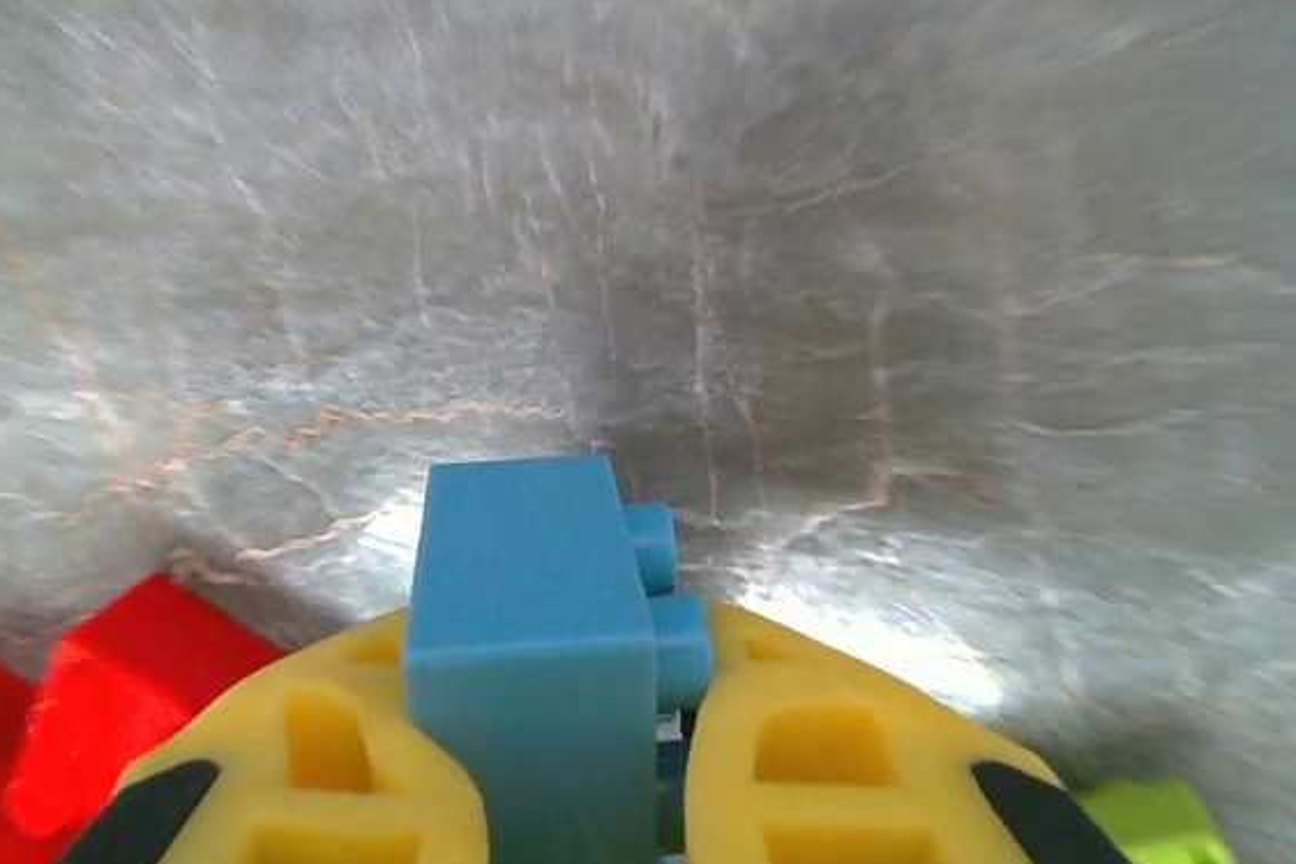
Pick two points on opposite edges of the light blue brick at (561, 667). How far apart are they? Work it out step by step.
True size ≈ 2.5 cm
Endpoints: (404, 667), (709, 667)
Apparent size = 709 - 404 = 305 px
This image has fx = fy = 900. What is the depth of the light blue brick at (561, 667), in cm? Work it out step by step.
Distance = focal length × true size / apparent size = 900 × 2.5 / 305 = 7.4 cm
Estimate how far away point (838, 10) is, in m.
0.100
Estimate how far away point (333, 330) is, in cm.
12.5
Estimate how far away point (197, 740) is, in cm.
6.6
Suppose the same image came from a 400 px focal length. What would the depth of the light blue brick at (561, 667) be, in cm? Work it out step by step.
Distance = focal length × true size / apparent size = 400 × 2.5 / 305 = 3.3 cm
